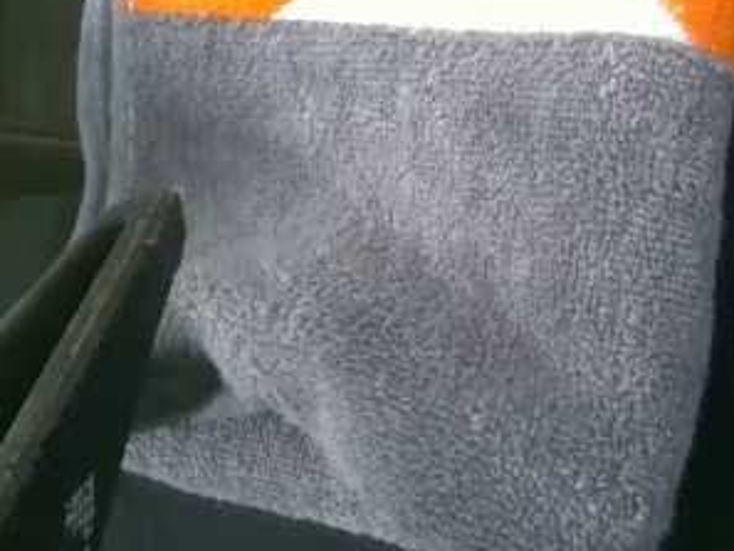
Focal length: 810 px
Input: If you measured straight from the grey towel at pixel (x=465, y=300) to the spot at pixel (x=695, y=510) with a ruler, what would you get?
Output: 68 millimeters.
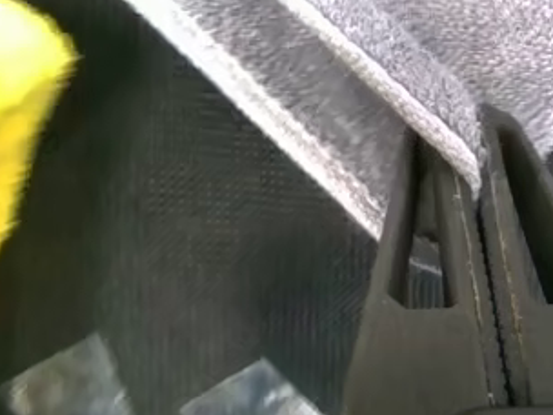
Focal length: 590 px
Input: If you measured straight from the spot at pixel (x=541, y=166) to the spot at pixel (x=82, y=292) with a ruler, what would you get?
Output: 88 millimeters.
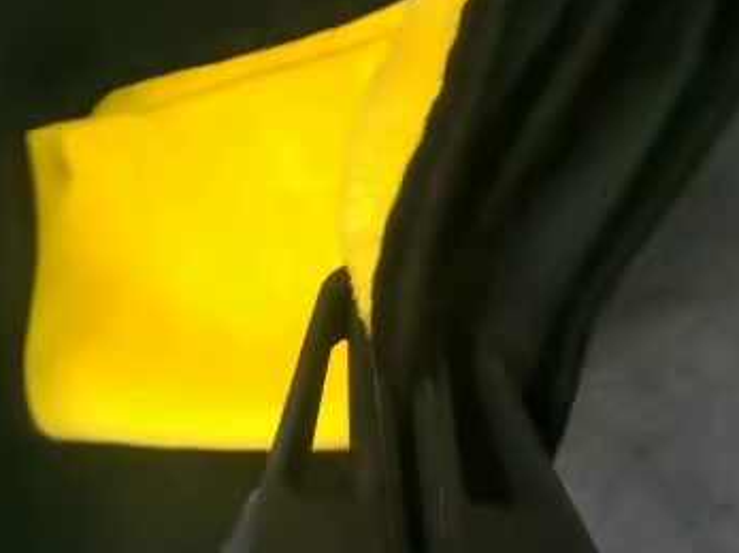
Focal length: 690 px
Input: If you measured straight from the yellow towel at pixel (x=196, y=288) to the spot at pixel (x=145, y=258) with a ruler, what would you get?
Output: 28 millimeters.
